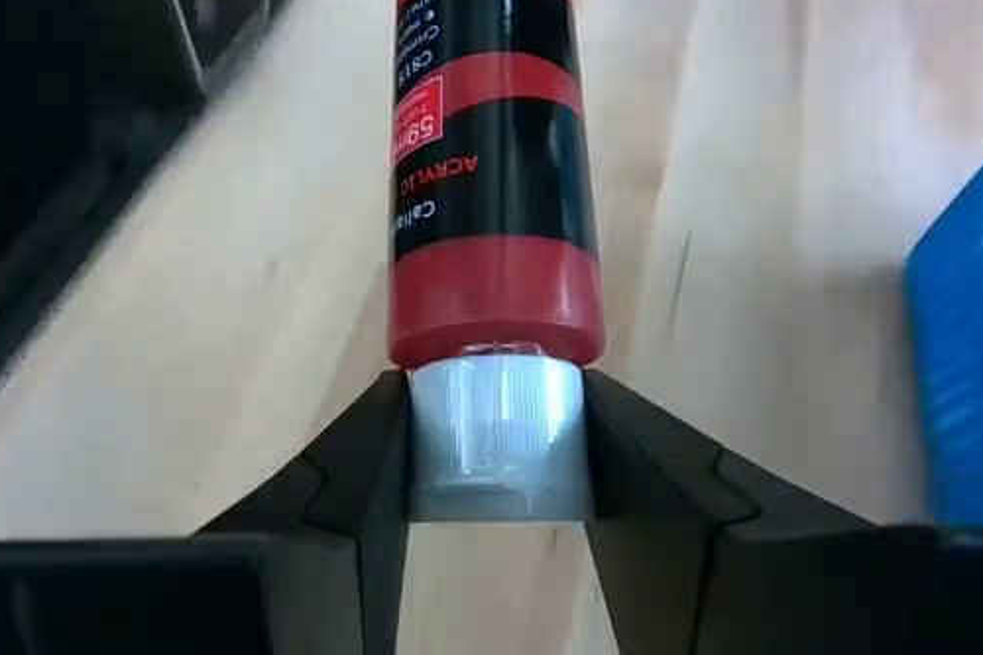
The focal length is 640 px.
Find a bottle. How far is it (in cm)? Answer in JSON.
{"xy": [496, 307], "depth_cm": 8.6}
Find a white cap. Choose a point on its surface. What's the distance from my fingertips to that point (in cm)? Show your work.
Where the fingertips would meet: at (505, 405), depth ≈ 10.9 cm
White cap: at (500, 471), depth ≈ 8.1 cm
Forward = object depth − fingertip depth = 8.1 − 10.9 = -2.8 cm
Right of the fingertips ≈ -0.3 cm
Down from the fingertips ≈ 0.4 cm
Distance = √(forward² + right² + down²) = √((-2.8)² + (-0.3)² + 0.4²) = 2.8 cm
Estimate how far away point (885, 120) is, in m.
0.236
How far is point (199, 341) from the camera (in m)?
0.160
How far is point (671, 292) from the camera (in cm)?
18.6
